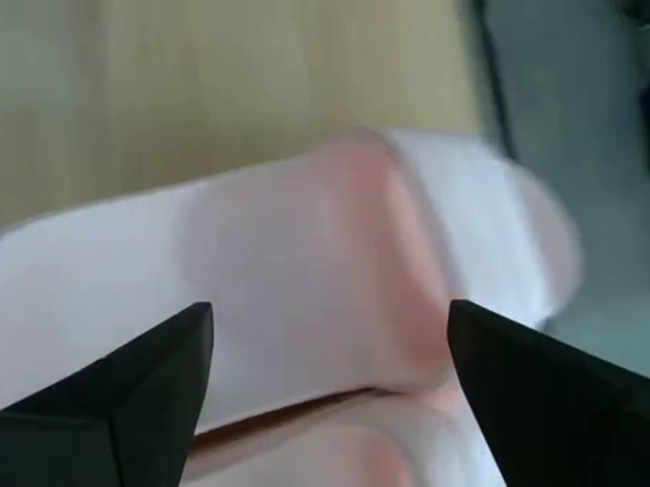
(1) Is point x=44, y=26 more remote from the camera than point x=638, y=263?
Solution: no
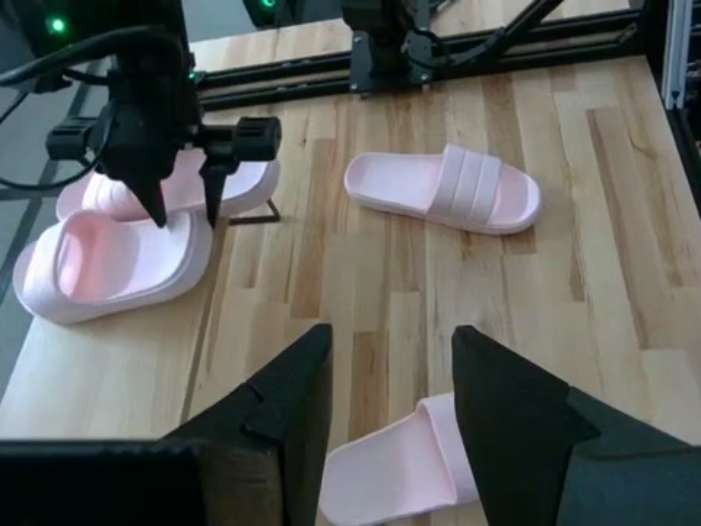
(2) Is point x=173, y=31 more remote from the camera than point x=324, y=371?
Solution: yes
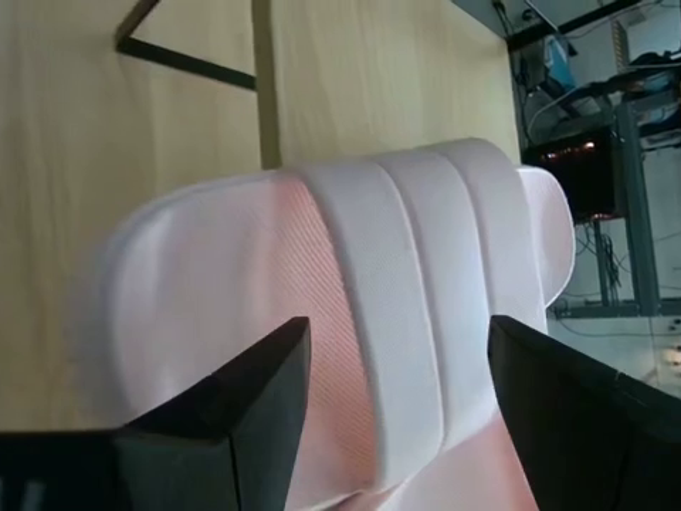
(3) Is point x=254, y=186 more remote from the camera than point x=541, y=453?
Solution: yes
